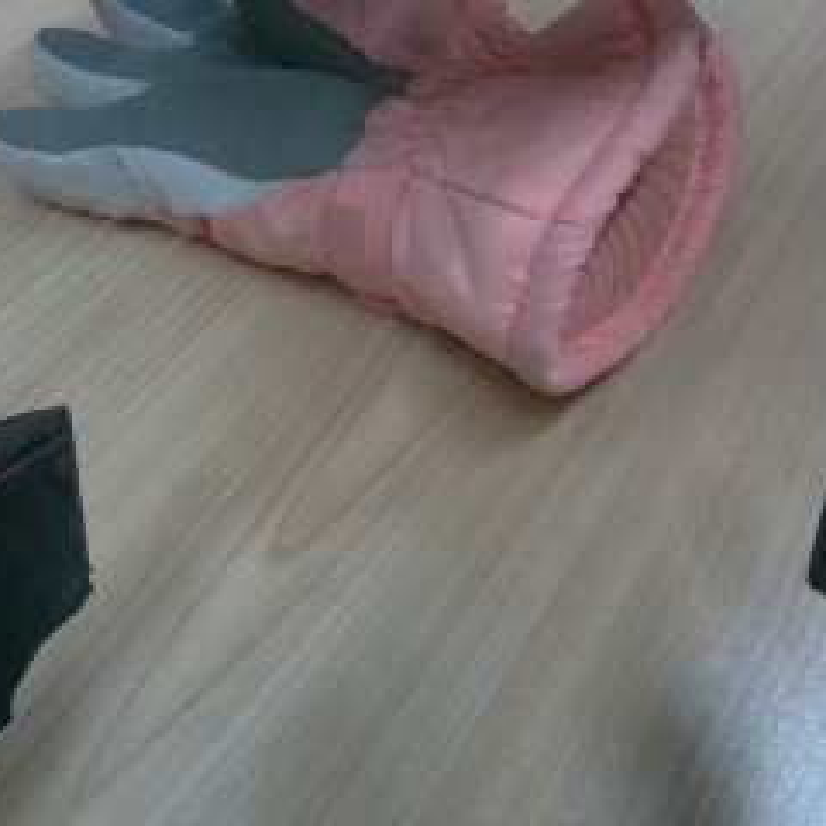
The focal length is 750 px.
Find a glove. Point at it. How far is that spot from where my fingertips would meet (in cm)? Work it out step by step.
Where the fingertips would meet: pixel (442, 463), depth: about 11.4 cm
Glove: pixel (411, 146), depth: about 15.8 cm
Ahead = object depth - fingertip depth = 15.8 - 11.4 = 4.4 cm
Right of the fingertips: about -0.3 cm
Down from the fingertips: about -6.4 cm
Total distance = sqrt(ahead^2 + right^2 + down^2) = sqrt(4.4^2 + (-0.3)^2 + (-6.4)^2) = 7.8 cm
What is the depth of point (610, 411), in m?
0.152
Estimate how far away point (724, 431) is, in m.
0.146
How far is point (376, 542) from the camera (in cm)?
14.1
